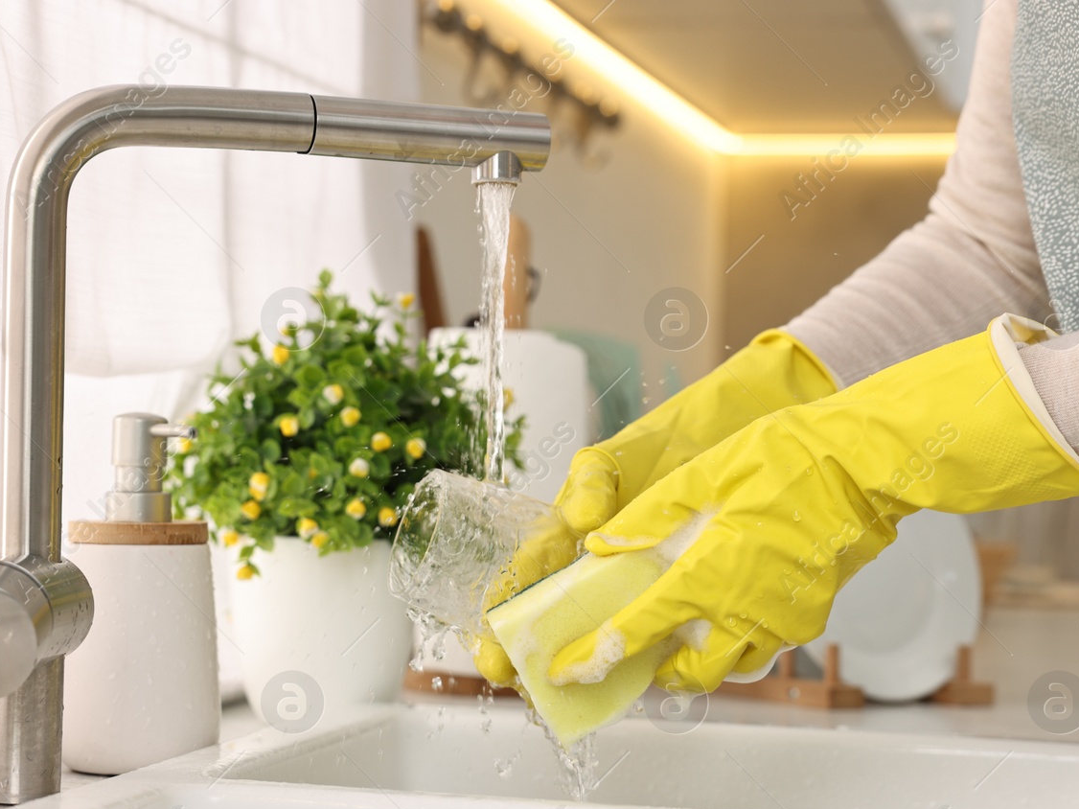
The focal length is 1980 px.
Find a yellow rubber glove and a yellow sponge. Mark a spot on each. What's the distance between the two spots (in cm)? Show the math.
Yellow rubber glove: at (819, 505), depth ≈ 87.8 cm
Yellow sponge: at (568, 623), depth ≈ 86.2 cm
Gap across the image ≈ 12.3 cm
Depth gap = 87.8 - 86.2 = 1.6 cm
Total distance = sqrt(gap across the image^2 + depth gap^2) = sqrt(12.3^2 + 1.6^2) = 12.4 cm
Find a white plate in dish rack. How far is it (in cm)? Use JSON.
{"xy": [908, 611], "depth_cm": 146.4}
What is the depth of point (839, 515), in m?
0.882
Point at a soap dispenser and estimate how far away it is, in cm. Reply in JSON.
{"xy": [140, 618], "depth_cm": 95.3}
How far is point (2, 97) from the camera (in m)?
1.051
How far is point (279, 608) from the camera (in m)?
1.154
